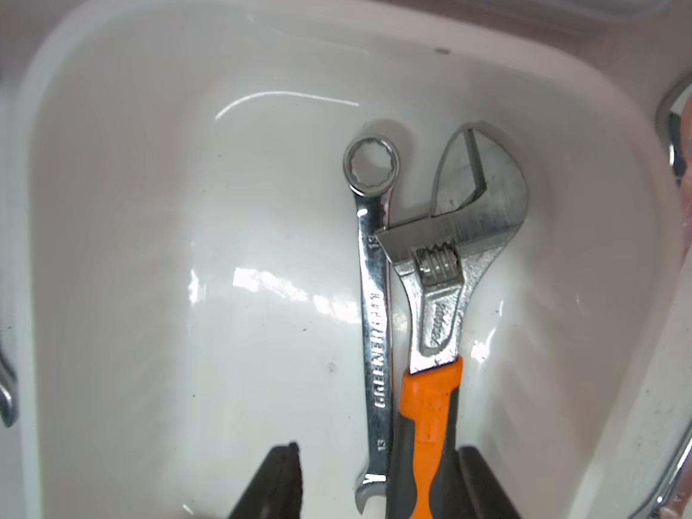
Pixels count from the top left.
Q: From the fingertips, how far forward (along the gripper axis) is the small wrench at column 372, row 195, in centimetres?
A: 9.2 cm
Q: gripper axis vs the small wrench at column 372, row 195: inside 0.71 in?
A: no
